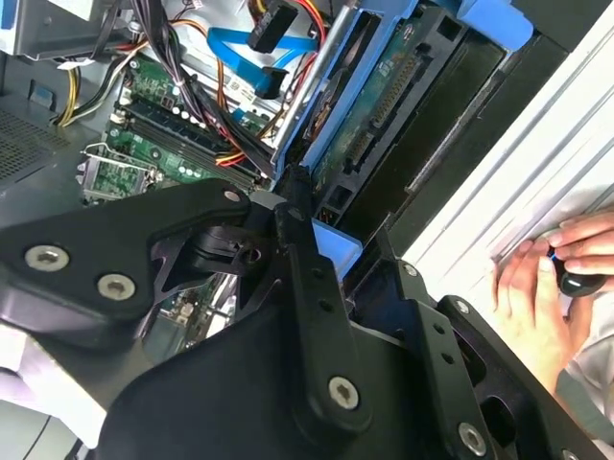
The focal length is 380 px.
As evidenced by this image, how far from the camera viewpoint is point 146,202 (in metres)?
0.089

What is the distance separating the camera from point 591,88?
1.139 feet

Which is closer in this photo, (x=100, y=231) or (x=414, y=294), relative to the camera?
(x=100, y=231)

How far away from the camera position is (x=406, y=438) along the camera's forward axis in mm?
67

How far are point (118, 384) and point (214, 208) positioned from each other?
0.164 ft

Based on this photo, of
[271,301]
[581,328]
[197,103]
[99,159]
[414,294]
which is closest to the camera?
[271,301]

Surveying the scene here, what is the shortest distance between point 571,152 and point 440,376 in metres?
0.399

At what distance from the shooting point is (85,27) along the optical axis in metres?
0.255

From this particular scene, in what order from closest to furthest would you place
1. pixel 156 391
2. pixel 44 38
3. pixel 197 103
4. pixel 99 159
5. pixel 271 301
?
pixel 156 391 → pixel 271 301 → pixel 44 38 → pixel 197 103 → pixel 99 159

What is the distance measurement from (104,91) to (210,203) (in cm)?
32.4

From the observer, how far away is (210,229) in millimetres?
102

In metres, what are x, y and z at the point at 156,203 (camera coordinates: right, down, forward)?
(-0.035, -0.006, 0.090)

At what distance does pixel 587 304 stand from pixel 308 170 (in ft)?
1.395

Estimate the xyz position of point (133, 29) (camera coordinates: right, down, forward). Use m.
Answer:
(-0.135, -0.157, 0.297)

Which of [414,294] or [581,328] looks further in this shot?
[581,328]

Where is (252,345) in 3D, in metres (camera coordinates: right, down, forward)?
(-0.010, 0.022, 0.072)

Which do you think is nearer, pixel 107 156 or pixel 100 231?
pixel 100 231

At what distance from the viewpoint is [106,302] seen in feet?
0.203

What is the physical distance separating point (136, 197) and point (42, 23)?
0.202 meters

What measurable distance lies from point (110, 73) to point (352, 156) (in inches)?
12.35

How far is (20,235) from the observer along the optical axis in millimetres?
65

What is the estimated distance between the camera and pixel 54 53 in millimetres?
231

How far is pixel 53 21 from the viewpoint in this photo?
22.4cm
